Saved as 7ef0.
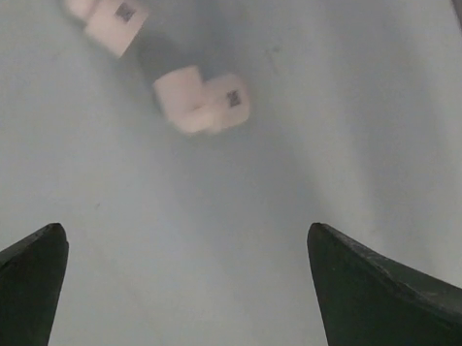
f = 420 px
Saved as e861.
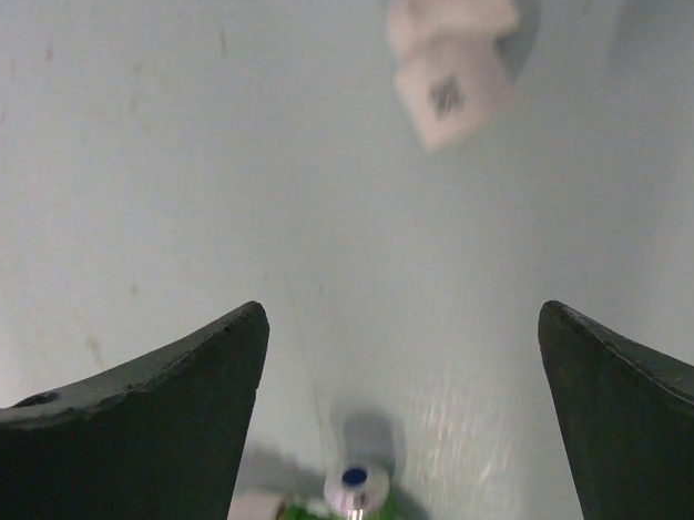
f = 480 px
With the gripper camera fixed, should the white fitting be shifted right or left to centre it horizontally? left
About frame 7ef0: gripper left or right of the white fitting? right
